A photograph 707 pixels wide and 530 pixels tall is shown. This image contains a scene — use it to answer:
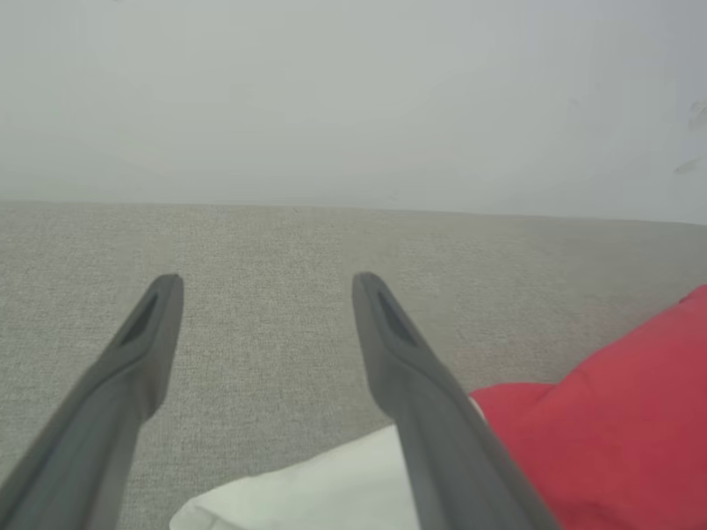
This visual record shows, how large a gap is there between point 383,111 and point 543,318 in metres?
0.344

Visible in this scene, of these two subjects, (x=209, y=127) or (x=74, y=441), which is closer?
(x=74, y=441)

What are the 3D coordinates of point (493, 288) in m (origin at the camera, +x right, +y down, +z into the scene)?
(0.108, 0.018, 0.361)

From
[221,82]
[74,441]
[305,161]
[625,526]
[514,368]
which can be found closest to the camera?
[74,441]

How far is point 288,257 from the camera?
0.343 metres

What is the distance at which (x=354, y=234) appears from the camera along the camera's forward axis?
398mm

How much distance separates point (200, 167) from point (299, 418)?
16.43 inches

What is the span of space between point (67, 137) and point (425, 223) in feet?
1.426

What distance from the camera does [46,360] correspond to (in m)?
0.216

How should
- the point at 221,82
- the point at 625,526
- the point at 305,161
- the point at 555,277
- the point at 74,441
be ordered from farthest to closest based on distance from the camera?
the point at 305,161 → the point at 221,82 → the point at 555,277 → the point at 625,526 → the point at 74,441

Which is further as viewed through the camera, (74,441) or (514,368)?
(514,368)

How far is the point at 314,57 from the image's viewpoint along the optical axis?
503 millimetres

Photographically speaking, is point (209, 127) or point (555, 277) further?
point (209, 127)

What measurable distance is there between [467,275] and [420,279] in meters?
0.044

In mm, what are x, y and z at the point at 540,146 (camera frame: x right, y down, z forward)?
(265, -171, 662)

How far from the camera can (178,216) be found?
0.382 metres

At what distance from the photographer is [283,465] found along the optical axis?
0.664 feet

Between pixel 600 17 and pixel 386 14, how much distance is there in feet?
0.912

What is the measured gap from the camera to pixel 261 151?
0.551 metres

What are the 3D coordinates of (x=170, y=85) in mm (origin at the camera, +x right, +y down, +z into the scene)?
(-214, -212, 474)

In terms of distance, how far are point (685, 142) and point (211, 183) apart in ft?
2.381

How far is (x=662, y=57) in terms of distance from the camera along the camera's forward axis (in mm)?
628

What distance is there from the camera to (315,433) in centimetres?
22.0
